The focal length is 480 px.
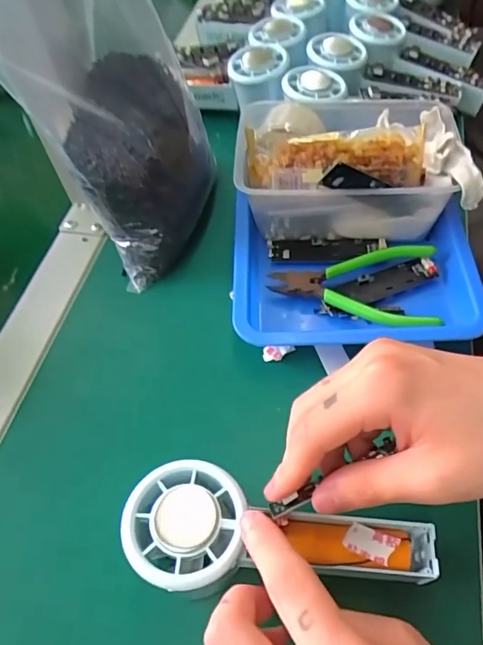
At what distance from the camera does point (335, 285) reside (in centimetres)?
35.7

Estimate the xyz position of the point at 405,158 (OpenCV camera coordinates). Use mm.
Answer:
(117, -116, 342)

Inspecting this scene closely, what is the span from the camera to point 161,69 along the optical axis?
0.384 metres

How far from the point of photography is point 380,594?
0.232 m

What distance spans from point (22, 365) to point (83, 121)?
0.177 m

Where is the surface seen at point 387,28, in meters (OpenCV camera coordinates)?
(0.144, -0.287, 0.478)

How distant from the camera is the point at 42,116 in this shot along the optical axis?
0.310 metres

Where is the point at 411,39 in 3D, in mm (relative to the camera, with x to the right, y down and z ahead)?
(172, -285, 490)

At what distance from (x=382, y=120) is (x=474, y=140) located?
1.084 ft

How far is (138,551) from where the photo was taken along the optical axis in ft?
0.709

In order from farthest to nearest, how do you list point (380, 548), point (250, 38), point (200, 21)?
point (200, 21) → point (250, 38) → point (380, 548)

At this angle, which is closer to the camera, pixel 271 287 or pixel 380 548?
pixel 380 548

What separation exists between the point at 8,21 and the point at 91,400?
25.4 cm

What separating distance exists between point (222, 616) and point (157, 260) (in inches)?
10.22

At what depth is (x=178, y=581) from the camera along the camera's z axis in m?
0.209

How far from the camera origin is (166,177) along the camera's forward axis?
0.354 m

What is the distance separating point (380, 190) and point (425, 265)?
71 millimetres

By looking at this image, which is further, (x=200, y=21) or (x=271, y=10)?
(x=200, y=21)

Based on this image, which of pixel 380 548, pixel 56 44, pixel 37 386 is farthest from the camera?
pixel 37 386

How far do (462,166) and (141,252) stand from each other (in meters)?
0.239

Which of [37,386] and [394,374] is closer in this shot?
[394,374]

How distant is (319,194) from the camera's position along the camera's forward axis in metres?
0.340

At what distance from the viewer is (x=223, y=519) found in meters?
0.224
